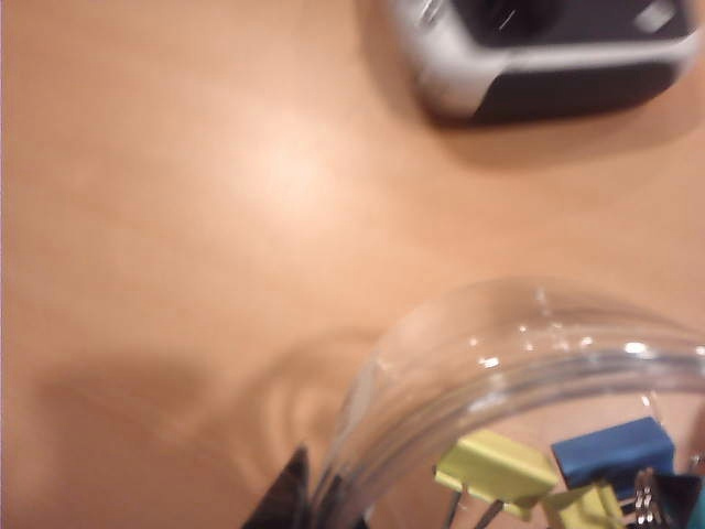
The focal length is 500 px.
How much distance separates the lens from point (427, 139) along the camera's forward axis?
280 millimetres

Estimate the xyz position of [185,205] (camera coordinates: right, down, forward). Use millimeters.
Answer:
(-100, -34, 284)

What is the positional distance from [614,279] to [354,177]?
0.143 m

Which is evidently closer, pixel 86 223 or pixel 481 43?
pixel 481 43

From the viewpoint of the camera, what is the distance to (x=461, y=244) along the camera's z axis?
0.259 meters

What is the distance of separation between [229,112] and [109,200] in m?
0.086

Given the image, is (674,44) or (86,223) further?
(86,223)

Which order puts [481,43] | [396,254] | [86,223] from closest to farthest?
[481,43], [396,254], [86,223]

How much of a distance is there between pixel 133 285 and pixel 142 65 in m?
0.146

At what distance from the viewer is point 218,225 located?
27.8 centimetres

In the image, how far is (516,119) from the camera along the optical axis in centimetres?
27.7

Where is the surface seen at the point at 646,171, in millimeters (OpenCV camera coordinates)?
(147, -49, 261)

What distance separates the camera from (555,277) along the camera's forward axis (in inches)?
9.80

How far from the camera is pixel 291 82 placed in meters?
0.303

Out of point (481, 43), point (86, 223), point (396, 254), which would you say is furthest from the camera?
point (86, 223)

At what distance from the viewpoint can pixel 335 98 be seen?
296mm

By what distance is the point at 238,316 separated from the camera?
0.261m

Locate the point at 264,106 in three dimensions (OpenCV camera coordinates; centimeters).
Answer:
(-5.8, -9.5, 29.9)

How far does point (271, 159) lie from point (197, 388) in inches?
5.18

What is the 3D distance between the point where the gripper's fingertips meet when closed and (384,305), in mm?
161

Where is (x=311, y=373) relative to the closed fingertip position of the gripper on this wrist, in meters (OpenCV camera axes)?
(-0.016, 0.015, 0.153)

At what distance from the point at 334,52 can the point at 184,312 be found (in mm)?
178

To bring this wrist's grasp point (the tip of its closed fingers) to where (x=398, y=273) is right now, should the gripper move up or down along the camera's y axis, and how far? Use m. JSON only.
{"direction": "up", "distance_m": 0.034}

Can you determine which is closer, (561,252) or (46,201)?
(561,252)

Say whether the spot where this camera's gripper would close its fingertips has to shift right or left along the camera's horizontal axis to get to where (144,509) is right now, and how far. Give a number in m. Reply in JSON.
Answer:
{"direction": "left", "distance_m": 0.093}

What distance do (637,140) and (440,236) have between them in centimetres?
11.7

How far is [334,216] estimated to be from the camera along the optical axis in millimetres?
272
